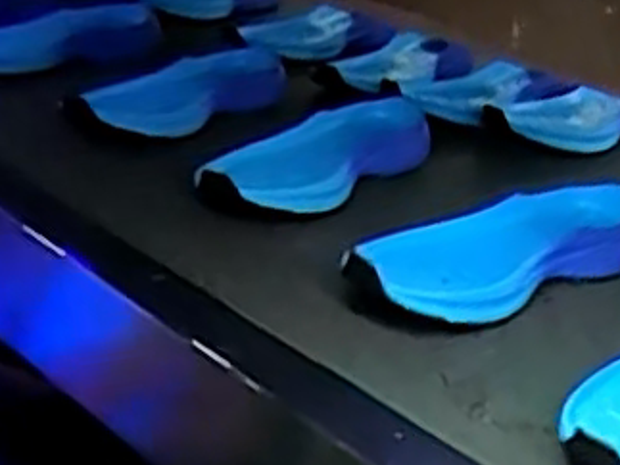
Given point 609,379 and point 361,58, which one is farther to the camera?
point 361,58

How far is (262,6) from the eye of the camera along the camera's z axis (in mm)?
1416

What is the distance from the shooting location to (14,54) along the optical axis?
1.131 m

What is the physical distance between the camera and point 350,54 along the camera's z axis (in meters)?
1.249

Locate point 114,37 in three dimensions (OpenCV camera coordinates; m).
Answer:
(-0.198, -0.200, 1.179)

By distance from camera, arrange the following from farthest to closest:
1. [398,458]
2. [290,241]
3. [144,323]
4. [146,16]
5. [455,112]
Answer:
[146,16] → [455,112] → [290,241] → [144,323] → [398,458]

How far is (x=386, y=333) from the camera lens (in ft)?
2.091

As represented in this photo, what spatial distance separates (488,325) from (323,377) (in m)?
0.127

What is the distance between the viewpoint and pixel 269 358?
1.970 ft

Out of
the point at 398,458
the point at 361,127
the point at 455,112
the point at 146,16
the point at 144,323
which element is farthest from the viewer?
the point at 146,16

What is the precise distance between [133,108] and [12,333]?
0.786 ft

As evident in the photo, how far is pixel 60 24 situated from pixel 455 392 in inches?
29.46

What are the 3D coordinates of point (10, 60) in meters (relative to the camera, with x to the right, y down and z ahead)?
(-0.286, -0.166, 1.128)

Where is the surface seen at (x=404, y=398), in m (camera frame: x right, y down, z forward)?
(0.048, 0.085, 0.567)

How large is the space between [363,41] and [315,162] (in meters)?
0.444

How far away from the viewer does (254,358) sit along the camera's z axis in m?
0.604

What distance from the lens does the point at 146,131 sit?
0.920m

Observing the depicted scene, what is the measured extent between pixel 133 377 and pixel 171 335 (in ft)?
0.229

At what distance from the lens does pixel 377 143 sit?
0.891m

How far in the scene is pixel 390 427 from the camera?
527 millimetres

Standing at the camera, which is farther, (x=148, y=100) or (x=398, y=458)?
(x=148, y=100)

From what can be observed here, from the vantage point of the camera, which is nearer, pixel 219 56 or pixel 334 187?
pixel 334 187

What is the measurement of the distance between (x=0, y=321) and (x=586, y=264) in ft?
1.320
